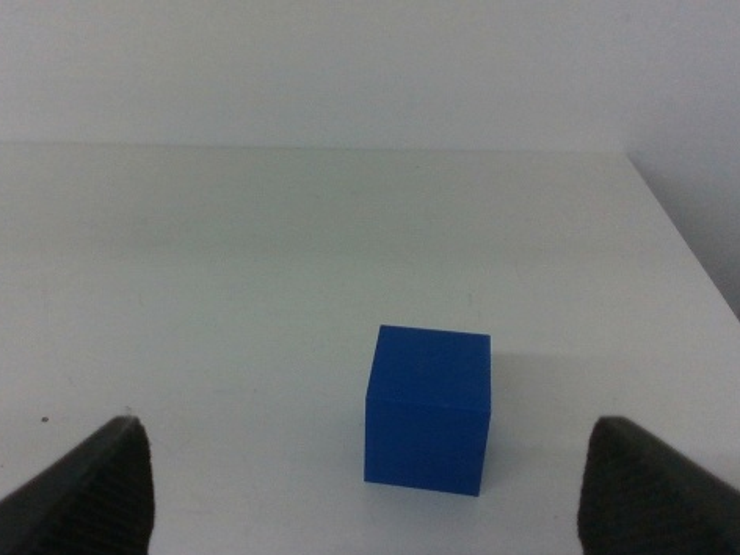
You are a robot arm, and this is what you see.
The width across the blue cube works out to 4.8 centimetres.
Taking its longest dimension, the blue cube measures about 6.7 centimetres.
